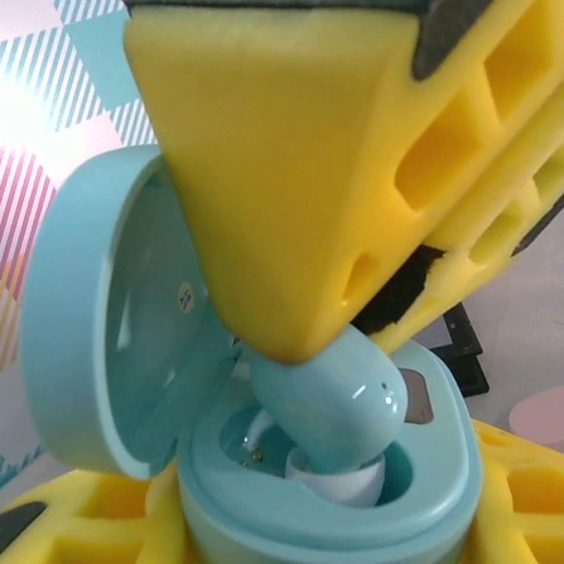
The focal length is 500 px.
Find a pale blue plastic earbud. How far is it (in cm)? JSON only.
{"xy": [340, 403], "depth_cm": 5.5}
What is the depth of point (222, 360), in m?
0.081
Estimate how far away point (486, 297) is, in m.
0.483
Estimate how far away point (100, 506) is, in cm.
6.5
